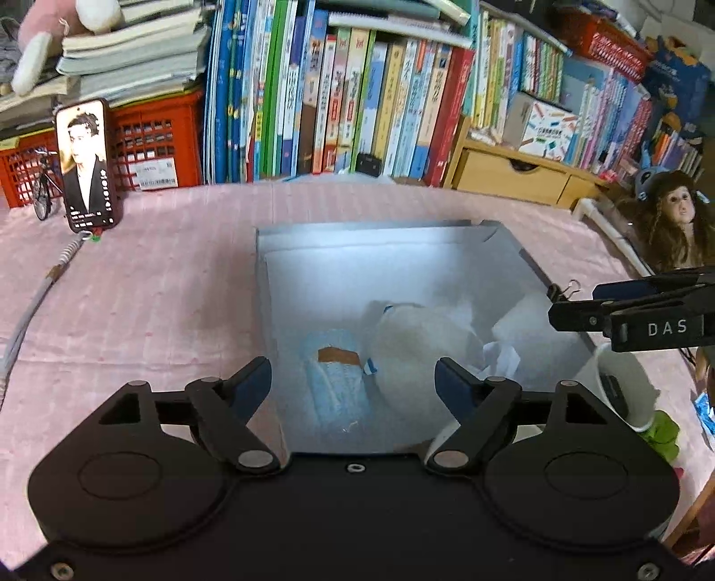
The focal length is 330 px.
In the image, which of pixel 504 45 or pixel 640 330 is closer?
pixel 640 330

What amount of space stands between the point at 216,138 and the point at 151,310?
0.25 meters

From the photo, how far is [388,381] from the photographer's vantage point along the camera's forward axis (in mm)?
219

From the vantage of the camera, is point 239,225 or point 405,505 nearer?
point 405,505

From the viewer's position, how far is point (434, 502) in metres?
0.05

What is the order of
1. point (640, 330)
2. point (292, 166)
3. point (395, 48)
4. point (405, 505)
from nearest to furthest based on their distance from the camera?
point (405, 505) < point (640, 330) < point (395, 48) < point (292, 166)

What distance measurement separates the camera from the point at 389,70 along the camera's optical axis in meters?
0.40

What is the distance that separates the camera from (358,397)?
0.23 meters

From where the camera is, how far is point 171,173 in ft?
1.23

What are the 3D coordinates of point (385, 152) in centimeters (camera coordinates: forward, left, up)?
(49.6, -4.7, 20.2)

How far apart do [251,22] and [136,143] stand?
207 mm

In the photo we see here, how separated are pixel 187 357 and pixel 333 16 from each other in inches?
16.15

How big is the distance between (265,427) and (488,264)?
0.977ft

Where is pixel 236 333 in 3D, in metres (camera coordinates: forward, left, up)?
(0.258, 0.096, -0.042)

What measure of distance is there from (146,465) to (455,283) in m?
0.33

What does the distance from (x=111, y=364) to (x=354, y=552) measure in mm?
264

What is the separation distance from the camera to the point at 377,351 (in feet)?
0.74

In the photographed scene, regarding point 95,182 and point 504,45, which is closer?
point 95,182

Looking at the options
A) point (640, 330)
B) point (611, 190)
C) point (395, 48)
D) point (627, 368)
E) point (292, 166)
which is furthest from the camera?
point (611, 190)

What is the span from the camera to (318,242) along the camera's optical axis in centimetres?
33.8

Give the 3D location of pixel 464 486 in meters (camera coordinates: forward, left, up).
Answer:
(0.051, -0.020, -0.038)

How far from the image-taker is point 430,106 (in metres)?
0.44

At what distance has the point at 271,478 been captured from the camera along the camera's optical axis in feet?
0.18
